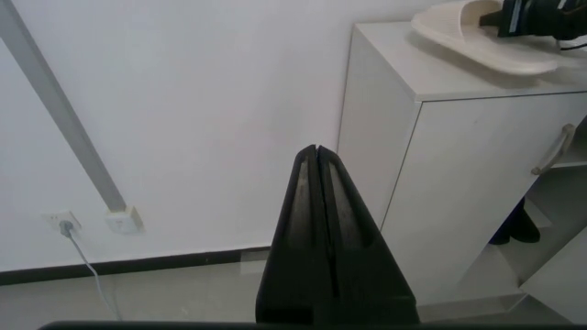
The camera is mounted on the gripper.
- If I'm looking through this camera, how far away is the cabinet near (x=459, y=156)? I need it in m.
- Somewhere near 0.37 meters.
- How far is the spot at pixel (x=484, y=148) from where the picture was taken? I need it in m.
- That's 0.37 meters.
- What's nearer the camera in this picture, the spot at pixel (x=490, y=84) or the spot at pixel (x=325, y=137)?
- It's the spot at pixel (x=490, y=84).
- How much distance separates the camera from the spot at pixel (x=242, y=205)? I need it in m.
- I'd say 0.73 meters.
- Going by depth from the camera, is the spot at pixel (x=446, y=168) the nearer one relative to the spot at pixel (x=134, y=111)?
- yes
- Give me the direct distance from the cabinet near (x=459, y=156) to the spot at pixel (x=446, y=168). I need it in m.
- Around 0.02 meters, point to point.
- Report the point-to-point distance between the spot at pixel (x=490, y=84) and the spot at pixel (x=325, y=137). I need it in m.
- About 0.34 meters.
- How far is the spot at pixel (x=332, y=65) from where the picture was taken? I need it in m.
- 0.54 meters, roughly.
